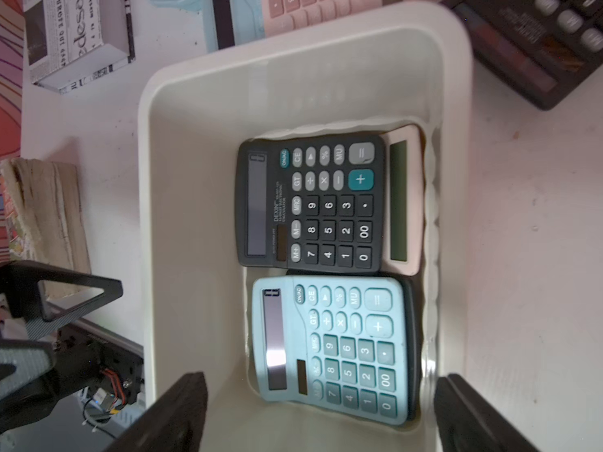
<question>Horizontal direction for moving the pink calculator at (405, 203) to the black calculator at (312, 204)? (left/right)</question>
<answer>Left.</answer>
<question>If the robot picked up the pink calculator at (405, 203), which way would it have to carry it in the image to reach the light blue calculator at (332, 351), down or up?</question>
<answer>Down.</answer>
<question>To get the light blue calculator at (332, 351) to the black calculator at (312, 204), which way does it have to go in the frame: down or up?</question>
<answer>Up.</answer>
